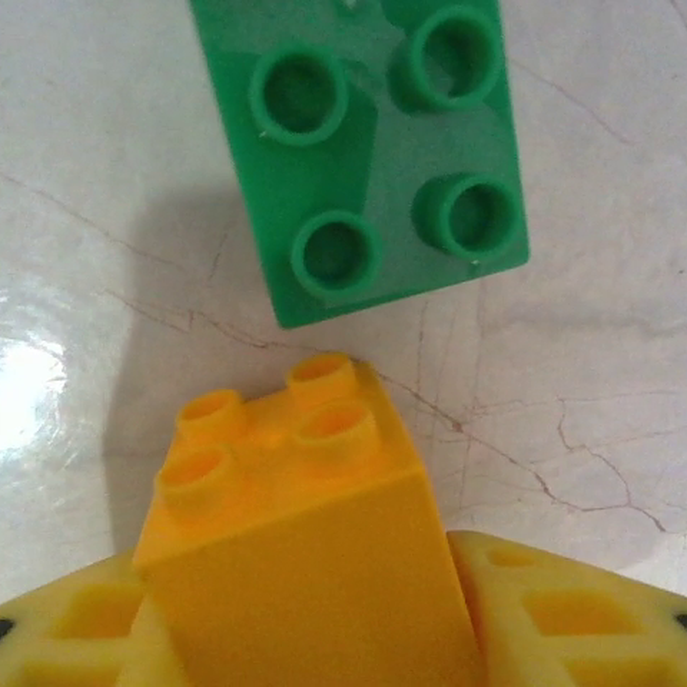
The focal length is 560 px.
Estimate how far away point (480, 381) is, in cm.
9.2
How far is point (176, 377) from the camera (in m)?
0.08
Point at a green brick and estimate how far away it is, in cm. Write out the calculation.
Pixel: (367, 143)
Edges: (235, 166), (510, 91)
Size in pixels = sqrt((510 - 235)^2 + (166 - 91)^2) = 285 px
Physical size ≈ 3.0 cm
Distance = focal length * physical size / size in pixels = 560 * 3.0 / 285 = 5.9 cm
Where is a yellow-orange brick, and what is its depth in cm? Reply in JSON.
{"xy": [302, 544], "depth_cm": 5.8}
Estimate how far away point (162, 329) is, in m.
0.08
